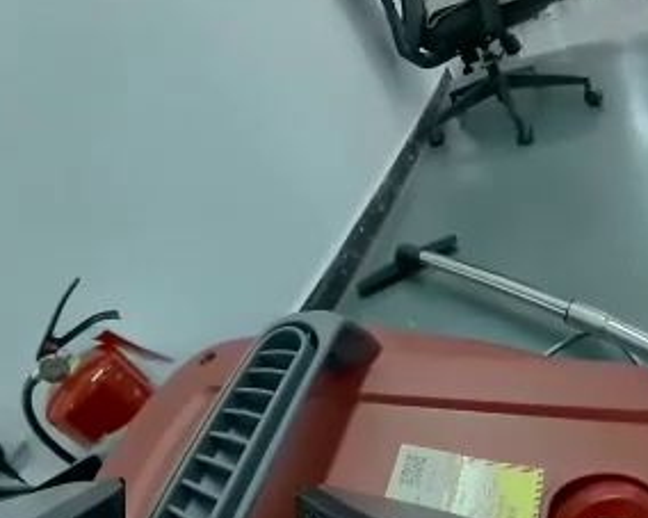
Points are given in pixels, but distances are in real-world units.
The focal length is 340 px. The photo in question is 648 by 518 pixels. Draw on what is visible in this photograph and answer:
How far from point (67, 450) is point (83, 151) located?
0.442m

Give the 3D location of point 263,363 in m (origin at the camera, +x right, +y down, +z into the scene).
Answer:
(-0.020, 0.036, 0.114)

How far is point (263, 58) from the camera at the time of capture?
78.0cm

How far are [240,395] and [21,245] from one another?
0.446 m

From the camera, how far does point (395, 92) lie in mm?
1368

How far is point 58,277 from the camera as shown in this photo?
0.380 m

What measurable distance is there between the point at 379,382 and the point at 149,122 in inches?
22.73

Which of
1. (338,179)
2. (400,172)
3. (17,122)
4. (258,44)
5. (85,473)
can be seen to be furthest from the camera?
(400,172)

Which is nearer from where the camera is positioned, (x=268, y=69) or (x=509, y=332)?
(x=509, y=332)

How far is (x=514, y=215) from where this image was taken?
0.889 meters

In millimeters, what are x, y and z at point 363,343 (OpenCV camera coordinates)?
(16, 32, 133)

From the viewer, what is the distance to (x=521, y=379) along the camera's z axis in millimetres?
126

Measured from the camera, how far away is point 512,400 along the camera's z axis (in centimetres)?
11.9

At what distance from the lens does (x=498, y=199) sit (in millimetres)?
971

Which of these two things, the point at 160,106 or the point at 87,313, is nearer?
the point at 87,313

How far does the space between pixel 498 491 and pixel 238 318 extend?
58.8cm

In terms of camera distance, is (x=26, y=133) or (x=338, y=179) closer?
(x=26, y=133)

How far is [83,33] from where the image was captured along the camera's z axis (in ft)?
1.442

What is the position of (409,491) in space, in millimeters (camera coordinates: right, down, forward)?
(33, 75, 103)

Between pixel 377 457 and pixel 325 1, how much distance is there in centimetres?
133.0

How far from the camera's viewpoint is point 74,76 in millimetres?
424

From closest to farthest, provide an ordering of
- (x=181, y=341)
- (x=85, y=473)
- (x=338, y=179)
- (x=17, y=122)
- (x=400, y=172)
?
(x=85, y=473), (x=17, y=122), (x=181, y=341), (x=338, y=179), (x=400, y=172)

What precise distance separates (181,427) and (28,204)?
1.426 feet
